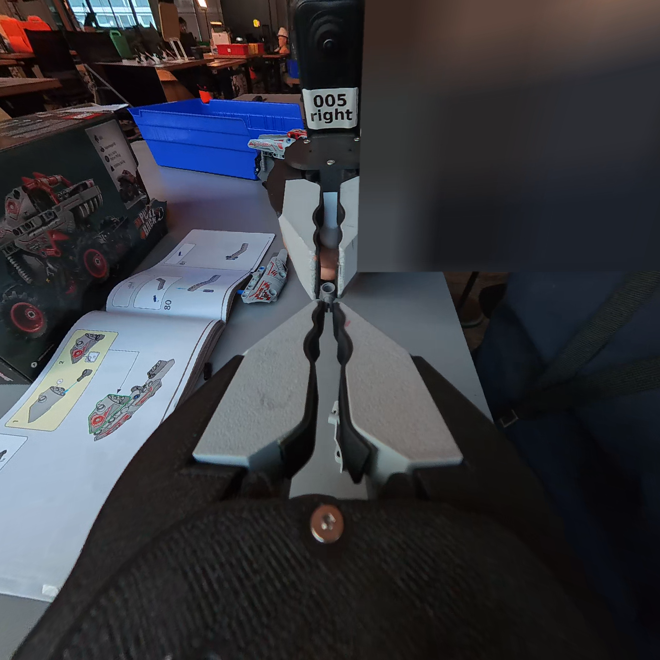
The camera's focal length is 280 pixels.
the spot at [455, 436] z-depth ... 69 millimeters
z offset the open instruction booklet near [107, 410] from the spot at [342, 2] ... 53 millimeters
camera-to-spot at [227, 128] distance ... 500 millimeters
camera-to-spot at [47, 398] distance ... 212 millimeters
the spot at [274, 427] range from camera ... 71 millimeters
